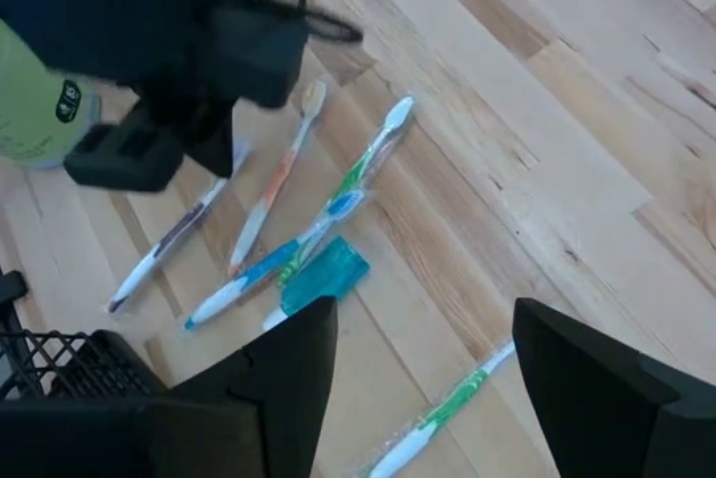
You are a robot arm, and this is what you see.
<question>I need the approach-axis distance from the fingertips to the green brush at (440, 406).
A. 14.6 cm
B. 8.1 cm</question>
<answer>A. 14.6 cm</answer>
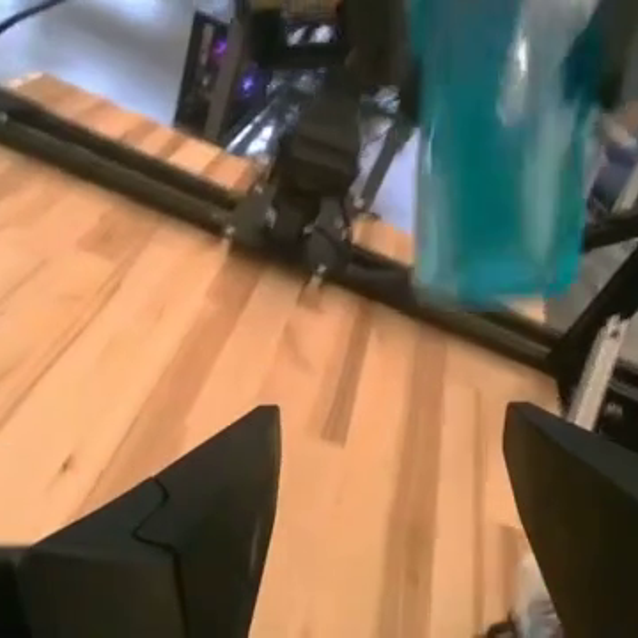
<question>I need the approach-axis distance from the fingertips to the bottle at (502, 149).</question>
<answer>1.4 cm.</answer>
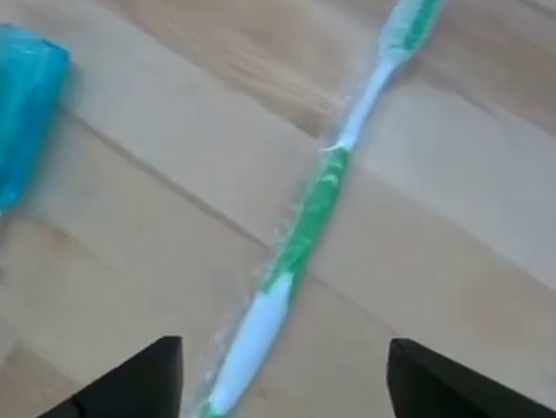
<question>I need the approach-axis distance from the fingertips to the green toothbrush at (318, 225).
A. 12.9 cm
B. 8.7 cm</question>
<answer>B. 8.7 cm</answer>
